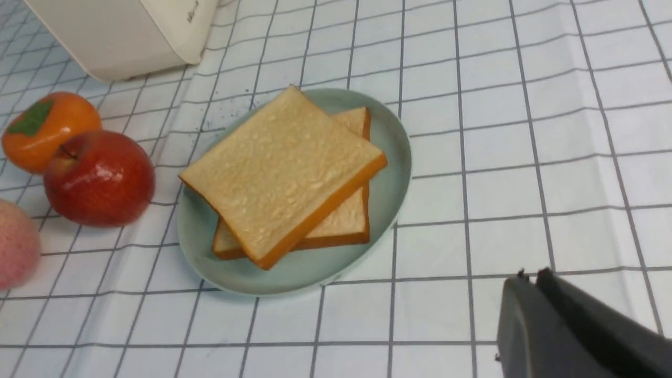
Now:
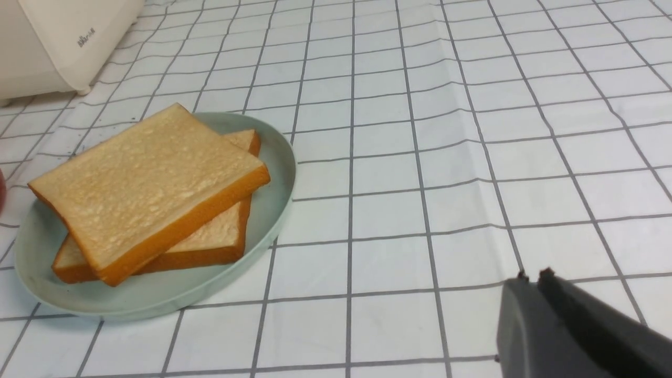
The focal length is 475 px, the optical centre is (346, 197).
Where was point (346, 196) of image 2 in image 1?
[460, 173]
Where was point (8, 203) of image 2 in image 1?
[157, 182]
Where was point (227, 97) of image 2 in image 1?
[330, 62]
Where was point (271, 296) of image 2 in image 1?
[398, 275]
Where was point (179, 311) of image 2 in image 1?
[321, 286]
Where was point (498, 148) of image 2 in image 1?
[618, 116]
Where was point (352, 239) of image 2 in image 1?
[468, 220]
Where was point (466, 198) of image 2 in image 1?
[584, 175]
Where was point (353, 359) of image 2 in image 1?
[477, 337]
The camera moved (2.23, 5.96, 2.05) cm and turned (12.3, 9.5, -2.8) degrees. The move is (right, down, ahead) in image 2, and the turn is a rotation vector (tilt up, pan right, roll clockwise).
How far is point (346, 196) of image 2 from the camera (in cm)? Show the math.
Match in image 1: (460, 173)
Lens distortion: small
With the camera's turn undone = (460, 173) rotated by (-12.3, -9.5, 2.8) degrees = (378, 279)
Shift in y = 279 - 196 = 83 px
Pixels from centre = 279 - 197 = 82 px
Depth = (focal length * move down - pixels from centre * move ahead) / shift = (475 * 5.96 - 82 * 2.05) / 83 = (2831 - 168.1) / 83 = 2662.9 / 83 = 32.1 cm
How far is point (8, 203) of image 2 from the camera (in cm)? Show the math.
Match in image 1: (157, 182)
Lens distortion: small
With the camera's turn undone = (157, 182) rotated by (-12.3, -9.5, 2.8) degrees = (53, 276)
Shift in y = 276 - 203 = 73 px
Pixels from centre = 276 - 197 = 79 px
Depth = (focal length * move down - pixels from centre * move ahead) / shift = (475 * 5.96 - 79 * 2.05) / 73 = (2831 - 161.95) / 73 = 2669.05 / 73 = 36.6 cm
